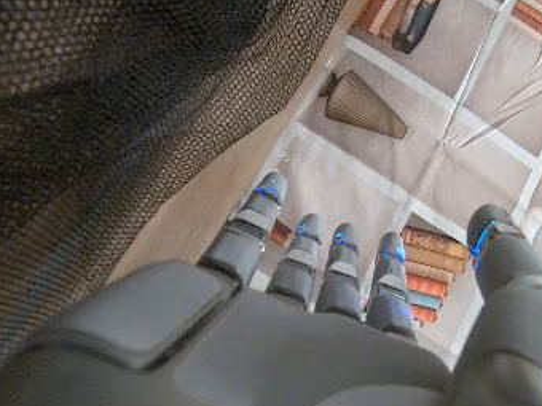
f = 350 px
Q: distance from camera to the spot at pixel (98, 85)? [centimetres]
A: Approximately 19.6 centimetres.
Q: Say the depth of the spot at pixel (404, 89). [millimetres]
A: 506 millimetres.
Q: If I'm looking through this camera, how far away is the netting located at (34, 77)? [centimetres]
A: Close to 16.8 centimetres.
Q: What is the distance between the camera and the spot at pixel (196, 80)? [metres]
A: The camera is 0.249 metres from the spot at pixel (196, 80).
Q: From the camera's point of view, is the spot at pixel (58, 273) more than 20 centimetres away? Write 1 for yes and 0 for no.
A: 1
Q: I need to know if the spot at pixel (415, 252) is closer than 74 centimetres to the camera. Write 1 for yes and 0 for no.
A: 1
